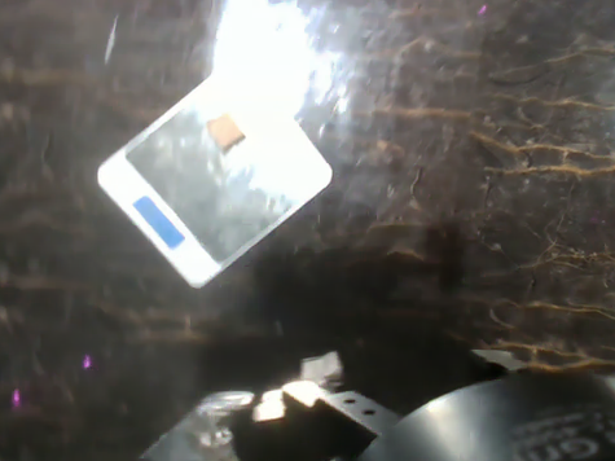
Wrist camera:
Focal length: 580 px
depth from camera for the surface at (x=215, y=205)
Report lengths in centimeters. 40.4 centimeters
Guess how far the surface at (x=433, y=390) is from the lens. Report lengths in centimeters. 44.0 centimeters
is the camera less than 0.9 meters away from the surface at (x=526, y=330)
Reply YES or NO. YES
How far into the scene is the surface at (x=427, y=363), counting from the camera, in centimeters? 43.6 centimeters
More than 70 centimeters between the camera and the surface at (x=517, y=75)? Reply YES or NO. NO
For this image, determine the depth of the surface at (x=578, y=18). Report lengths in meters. 0.409 meters
